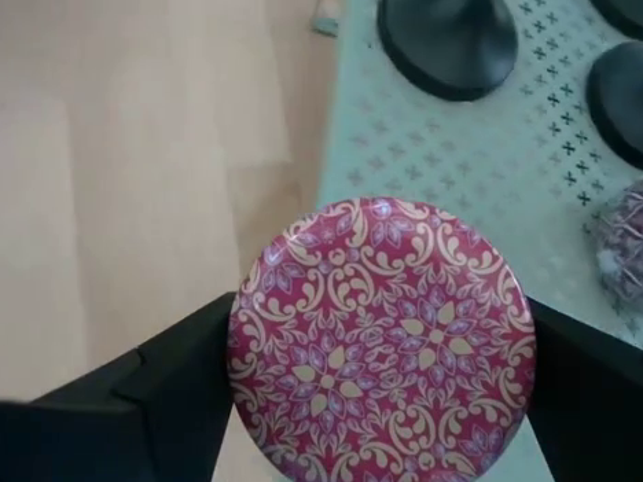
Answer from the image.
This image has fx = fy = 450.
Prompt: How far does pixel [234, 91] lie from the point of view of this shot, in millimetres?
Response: The camera is 314mm from pixel [234, 91].

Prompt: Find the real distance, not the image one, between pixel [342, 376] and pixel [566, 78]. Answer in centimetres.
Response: Estimated: 20.1cm.

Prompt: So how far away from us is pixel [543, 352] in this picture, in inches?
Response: I'd say 3.3in.

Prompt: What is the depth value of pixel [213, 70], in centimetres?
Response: 31.3cm.

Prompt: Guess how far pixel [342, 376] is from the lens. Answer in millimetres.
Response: The depth is 86mm.

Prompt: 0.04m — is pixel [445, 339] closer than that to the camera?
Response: No.

